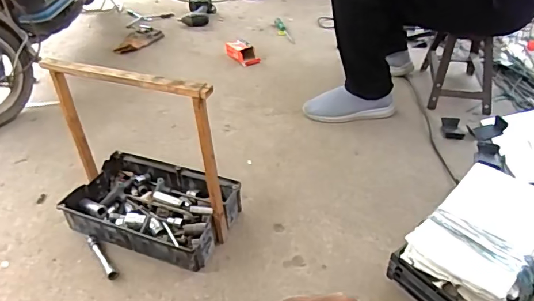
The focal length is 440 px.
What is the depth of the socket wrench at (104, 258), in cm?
91.3
